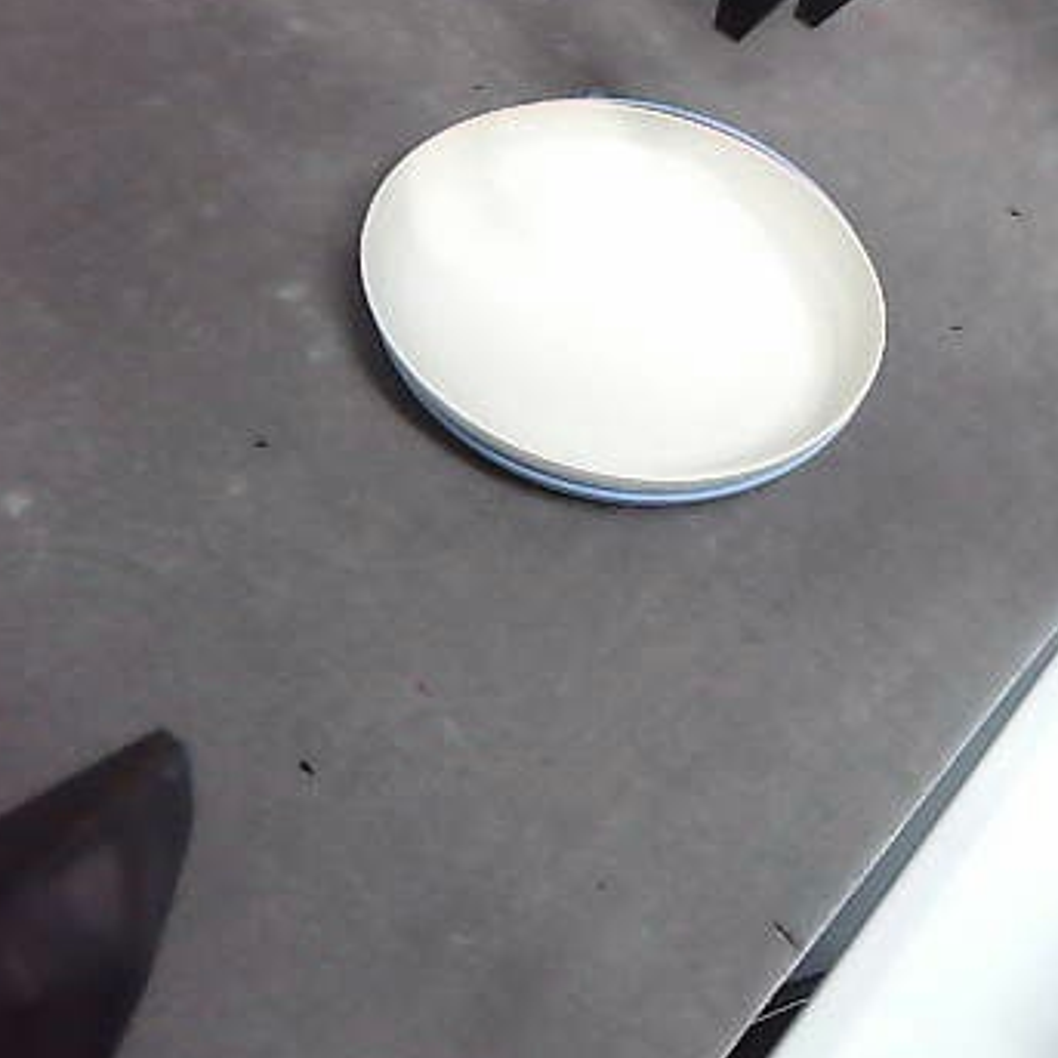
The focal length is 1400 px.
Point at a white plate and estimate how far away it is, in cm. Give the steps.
Position in the image: (621, 288)
Edges: (365, 300), (883, 300)
Span in the image = 883 - 365 = 518 px
True span ≈ 20.2 cm
Distance = focal length × true span / span in the image = 1400 × 20.2 / 518 = 54.6 cm
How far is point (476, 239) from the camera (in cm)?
55.4
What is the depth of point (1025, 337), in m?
0.60
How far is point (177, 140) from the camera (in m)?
0.57
